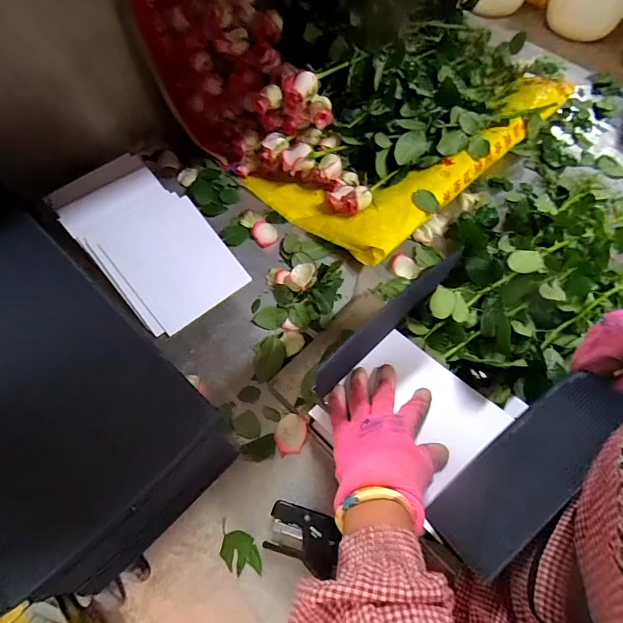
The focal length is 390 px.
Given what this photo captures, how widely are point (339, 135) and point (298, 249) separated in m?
0.222

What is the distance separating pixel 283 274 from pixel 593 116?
0.800m

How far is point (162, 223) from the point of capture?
621mm

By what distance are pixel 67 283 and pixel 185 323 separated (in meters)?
0.167

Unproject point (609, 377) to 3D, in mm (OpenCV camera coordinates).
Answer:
(270, 60, 350)

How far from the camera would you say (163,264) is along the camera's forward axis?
607 millimetres

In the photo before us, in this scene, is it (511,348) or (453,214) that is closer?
(511,348)

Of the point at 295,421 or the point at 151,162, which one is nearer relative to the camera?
the point at 295,421

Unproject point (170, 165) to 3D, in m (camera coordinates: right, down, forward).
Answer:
(-0.273, -0.282, 0.748)

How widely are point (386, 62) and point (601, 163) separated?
0.488 metres

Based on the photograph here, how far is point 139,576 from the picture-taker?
0.433 m

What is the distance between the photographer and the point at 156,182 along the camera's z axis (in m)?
0.643

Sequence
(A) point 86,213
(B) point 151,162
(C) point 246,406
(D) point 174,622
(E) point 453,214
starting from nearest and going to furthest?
(D) point 174,622 → (C) point 246,406 → (A) point 86,213 → (E) point 453,214 → (B) point 151,162

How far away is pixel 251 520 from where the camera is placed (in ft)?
1.529

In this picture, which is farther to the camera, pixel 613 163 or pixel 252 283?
pixel 613 163

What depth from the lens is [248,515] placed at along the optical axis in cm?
46.9

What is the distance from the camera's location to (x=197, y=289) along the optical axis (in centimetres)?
61.3

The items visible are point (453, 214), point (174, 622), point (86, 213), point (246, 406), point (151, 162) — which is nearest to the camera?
point (174, 622)

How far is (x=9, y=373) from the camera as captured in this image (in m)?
0.420

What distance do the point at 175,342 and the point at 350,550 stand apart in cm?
40.3

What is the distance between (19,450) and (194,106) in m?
0.669

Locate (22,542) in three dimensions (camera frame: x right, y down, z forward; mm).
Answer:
(-238, 190, 319)

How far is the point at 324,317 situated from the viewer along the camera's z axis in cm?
59.7
